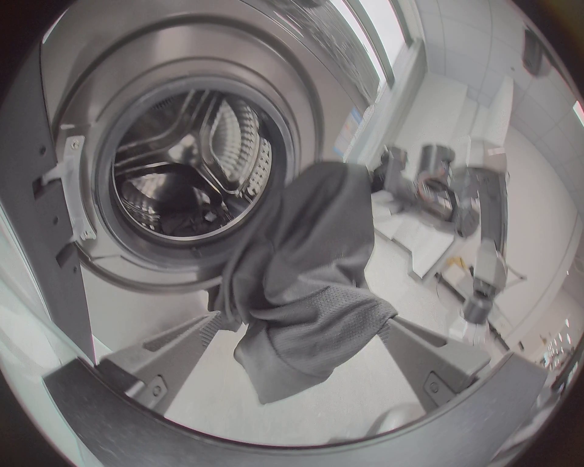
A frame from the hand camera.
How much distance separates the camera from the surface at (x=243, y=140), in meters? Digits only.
0.475
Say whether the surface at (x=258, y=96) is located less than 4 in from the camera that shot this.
no
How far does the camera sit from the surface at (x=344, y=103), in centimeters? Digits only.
24.4
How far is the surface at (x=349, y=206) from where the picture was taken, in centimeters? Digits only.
16.8
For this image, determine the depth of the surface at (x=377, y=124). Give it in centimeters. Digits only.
140.4
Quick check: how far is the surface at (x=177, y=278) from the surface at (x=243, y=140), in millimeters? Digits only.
460
